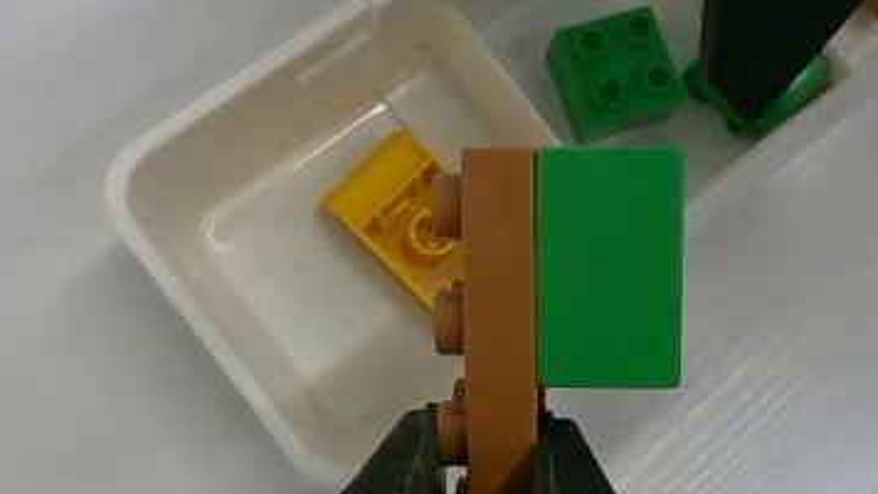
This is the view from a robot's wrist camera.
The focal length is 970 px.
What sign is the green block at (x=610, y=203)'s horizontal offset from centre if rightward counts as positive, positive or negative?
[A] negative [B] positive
B
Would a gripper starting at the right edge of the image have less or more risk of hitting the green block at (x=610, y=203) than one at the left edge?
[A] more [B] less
A
